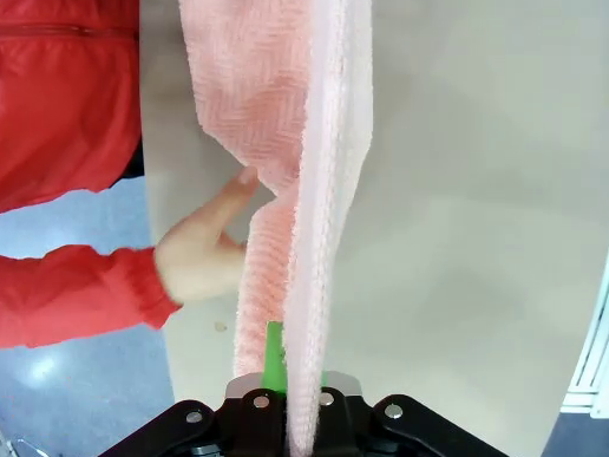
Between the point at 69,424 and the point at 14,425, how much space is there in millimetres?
890

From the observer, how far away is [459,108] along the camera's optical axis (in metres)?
0.430

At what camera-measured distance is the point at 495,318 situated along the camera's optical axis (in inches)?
19.10

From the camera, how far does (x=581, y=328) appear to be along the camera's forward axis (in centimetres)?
45.5

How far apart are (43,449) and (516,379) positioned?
3454 millimetres

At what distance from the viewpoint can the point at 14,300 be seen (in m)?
0.349

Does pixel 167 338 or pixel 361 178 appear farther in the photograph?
pixel 167 338

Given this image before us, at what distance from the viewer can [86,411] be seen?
2.186 meters

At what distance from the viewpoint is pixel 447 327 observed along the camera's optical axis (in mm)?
506

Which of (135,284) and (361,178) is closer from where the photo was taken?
(135,284)

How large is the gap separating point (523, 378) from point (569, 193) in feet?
0.823

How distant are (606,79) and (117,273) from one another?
1.780 ft

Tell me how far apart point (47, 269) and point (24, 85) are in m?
0.192

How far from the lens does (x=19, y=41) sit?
1.105 ft

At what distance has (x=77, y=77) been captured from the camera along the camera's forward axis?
0.427 meters

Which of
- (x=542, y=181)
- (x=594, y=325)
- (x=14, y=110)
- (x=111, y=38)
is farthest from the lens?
(x=594, y=325)

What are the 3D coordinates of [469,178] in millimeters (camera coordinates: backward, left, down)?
(-449, -182, -55)

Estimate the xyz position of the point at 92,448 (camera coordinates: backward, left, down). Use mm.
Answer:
(-2312, 1384, 1439)

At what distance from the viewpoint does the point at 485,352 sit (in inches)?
19.73

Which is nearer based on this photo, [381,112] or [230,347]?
[381,112]

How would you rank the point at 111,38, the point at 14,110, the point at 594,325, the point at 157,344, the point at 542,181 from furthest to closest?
the point at 157,344 → the point at 594,325 → the point at 111,38 → the point at 542,181 → the point at 14,110

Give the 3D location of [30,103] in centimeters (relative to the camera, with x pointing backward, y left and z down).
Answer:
(-37.5, 29.0, -13.3)

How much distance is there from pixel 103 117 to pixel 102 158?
6.6 cm
